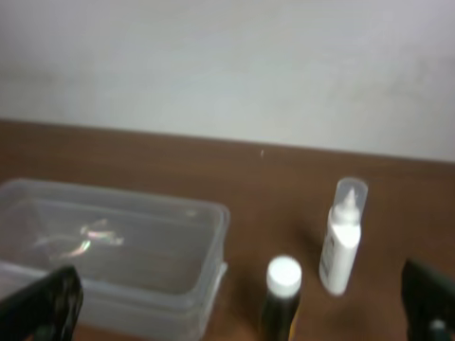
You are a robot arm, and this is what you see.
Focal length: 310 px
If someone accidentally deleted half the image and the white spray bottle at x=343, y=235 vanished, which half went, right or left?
right
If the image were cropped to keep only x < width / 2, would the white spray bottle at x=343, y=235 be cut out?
yes
